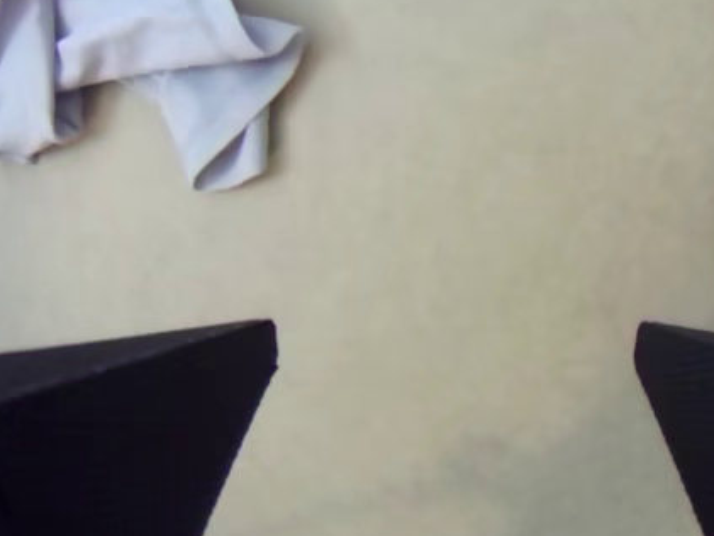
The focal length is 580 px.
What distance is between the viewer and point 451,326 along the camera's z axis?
9.92 inches

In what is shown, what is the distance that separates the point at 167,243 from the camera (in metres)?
0.290

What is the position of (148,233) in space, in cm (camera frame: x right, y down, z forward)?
(-11.0, -1.5, 29.3)

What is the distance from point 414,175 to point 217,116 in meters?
0.101

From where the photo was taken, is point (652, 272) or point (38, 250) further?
point (38, 250)

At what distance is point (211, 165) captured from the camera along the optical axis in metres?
0.274

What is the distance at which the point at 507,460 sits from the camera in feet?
0.838

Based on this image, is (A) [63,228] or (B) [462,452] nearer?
(B) [462,452]

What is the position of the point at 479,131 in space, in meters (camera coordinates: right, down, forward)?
(0.050, -0.057, 0.235)

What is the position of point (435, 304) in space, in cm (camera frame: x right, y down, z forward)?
(3.4, 1.6, 25.3)

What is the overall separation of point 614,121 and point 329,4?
0.137 m

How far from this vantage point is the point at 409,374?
26.2cm

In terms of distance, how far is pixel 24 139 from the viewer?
0.293 metres

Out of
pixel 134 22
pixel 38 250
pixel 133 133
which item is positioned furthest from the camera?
pixel 38 250

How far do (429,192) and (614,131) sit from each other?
0.082 m

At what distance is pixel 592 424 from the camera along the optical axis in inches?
9.48

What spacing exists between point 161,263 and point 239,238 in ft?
0.166

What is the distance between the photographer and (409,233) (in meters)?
0.251

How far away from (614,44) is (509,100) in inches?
2.02

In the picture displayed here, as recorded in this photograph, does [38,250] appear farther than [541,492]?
Yes

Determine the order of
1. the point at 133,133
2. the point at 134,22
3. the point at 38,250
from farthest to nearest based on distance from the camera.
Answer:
the point at 38,250, the point at 133,133, the point at 134,22

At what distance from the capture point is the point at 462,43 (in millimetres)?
231

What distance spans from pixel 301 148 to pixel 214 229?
2.38 inches
